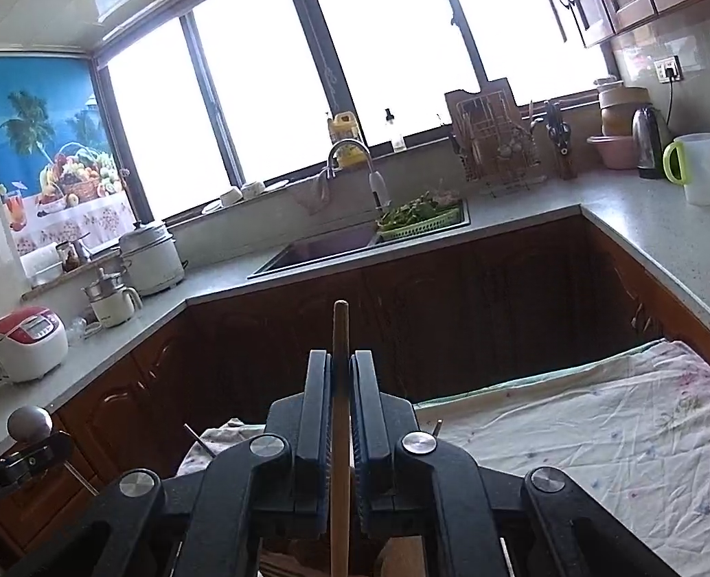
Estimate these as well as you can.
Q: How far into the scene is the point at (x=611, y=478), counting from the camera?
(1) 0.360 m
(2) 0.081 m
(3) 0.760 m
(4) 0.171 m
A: 1
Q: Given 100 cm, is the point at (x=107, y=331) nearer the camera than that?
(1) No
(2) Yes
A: 1
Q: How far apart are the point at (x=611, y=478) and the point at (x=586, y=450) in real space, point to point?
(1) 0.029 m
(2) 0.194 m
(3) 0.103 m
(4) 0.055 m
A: 4
